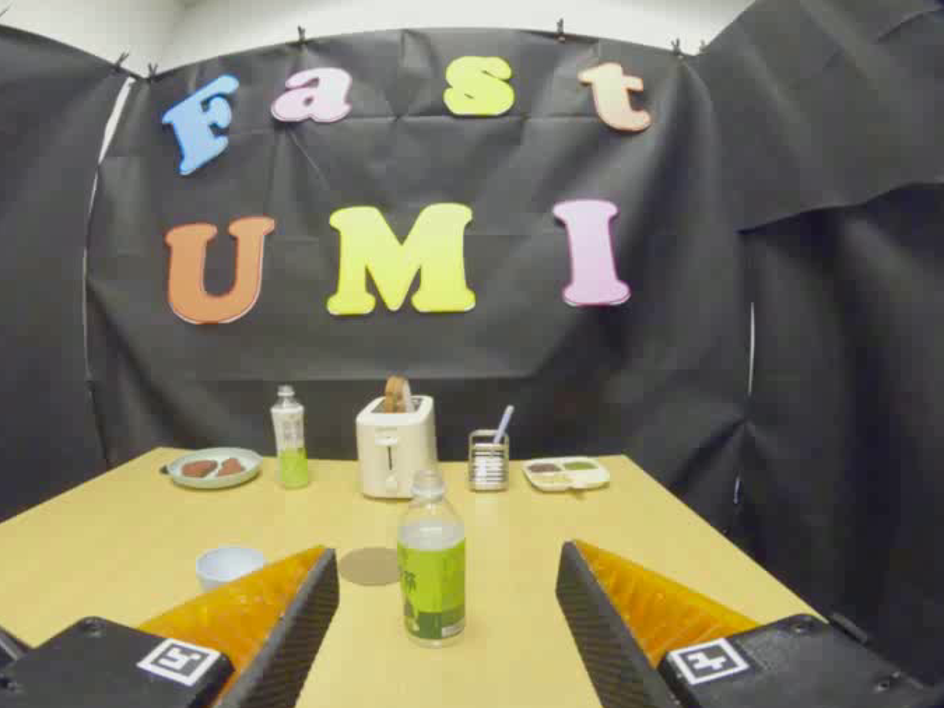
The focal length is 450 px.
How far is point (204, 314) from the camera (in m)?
1.033
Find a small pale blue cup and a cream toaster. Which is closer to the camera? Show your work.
Small pale blue cup: pixel (228, 565), depth ≈ 36.7 cm
Cream toaster: pixel (397, 444), depth ≈ 74.0 cm
Depths: 36.7 < 74.0
Closer: small pale blue cup
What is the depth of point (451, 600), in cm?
34.6
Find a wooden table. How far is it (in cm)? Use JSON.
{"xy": [511, 679], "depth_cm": 29.3}
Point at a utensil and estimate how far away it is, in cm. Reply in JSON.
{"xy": [490, 459], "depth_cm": 79.0}
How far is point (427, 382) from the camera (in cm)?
105.2
